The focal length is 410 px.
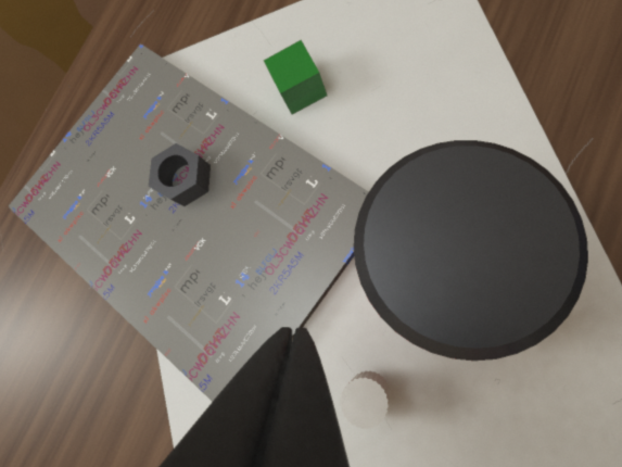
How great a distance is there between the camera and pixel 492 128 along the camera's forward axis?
24.5 cm

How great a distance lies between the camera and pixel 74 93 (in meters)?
0.33

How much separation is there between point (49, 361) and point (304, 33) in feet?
0.93

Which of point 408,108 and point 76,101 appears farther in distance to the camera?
point 76,101

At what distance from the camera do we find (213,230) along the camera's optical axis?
258 millimetres

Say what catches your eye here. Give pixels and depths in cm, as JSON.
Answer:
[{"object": "can", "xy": [470, 250], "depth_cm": 12.8}, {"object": "cube", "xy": [295, 77], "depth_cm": 25.1}, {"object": "nut", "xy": [167, 172], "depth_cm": 26.6}, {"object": "book", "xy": [204, 248], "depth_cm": 25.7}]

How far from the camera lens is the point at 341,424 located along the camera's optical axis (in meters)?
0.23

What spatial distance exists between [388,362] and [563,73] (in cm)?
20.5

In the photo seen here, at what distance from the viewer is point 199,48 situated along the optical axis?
30.6cm

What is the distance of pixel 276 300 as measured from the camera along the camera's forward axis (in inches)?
9.45

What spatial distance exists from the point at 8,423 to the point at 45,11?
45.5 centimetres

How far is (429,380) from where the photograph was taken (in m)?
0.22

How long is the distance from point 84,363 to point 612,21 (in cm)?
40.0

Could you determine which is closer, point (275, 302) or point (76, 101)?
point (275, 302)

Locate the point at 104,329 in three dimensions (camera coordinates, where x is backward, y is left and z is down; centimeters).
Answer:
(-27.6, 13.6, 6.3)

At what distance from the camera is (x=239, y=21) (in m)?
0.30

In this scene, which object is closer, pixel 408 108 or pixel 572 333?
pixel 572 333

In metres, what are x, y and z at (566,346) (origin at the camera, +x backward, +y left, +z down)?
(-0.213, -0.135, 0.060)
